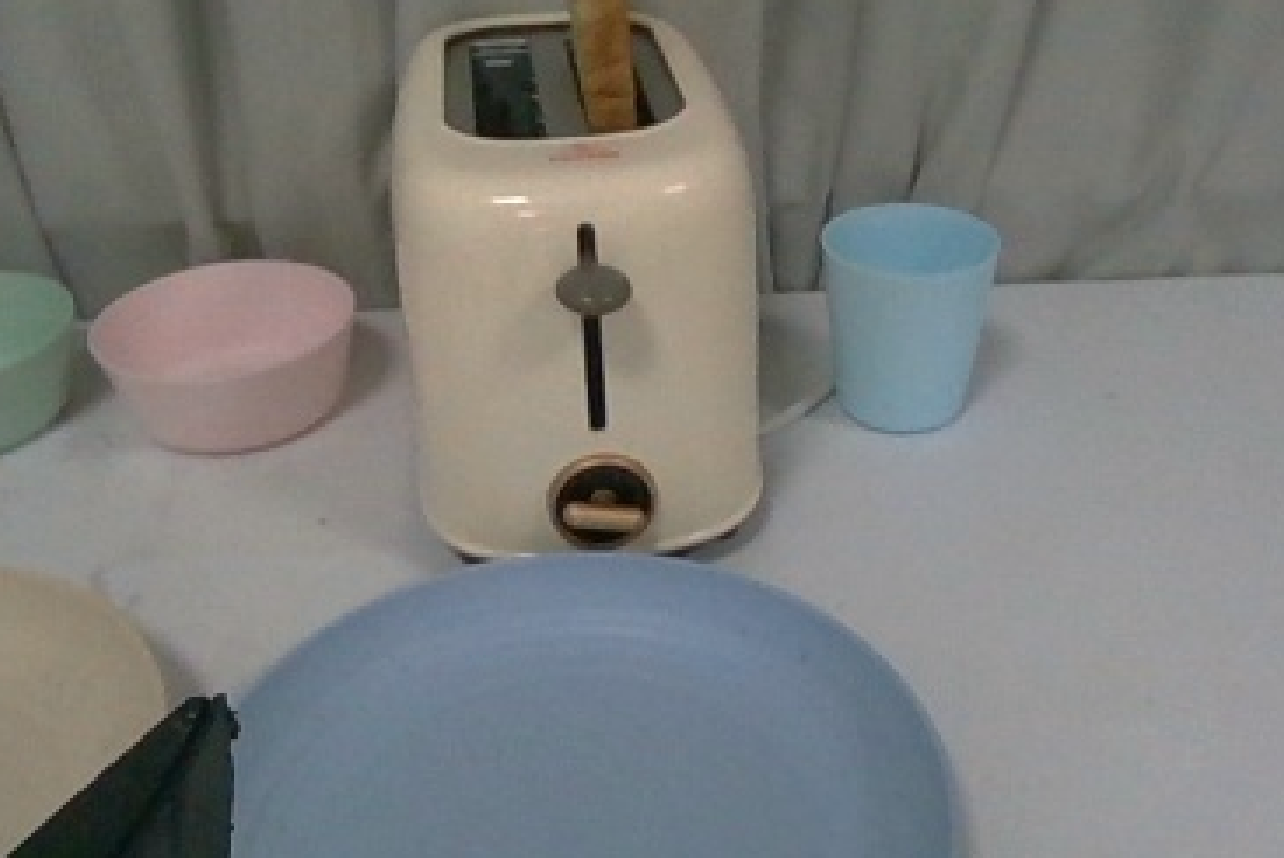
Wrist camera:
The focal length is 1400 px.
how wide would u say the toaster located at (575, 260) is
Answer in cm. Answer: 12.3 cm
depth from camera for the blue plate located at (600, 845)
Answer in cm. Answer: 41.4 cm
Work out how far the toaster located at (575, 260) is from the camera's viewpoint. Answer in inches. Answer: 18.0 in
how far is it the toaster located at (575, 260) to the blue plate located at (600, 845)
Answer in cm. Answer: 18.3 cm
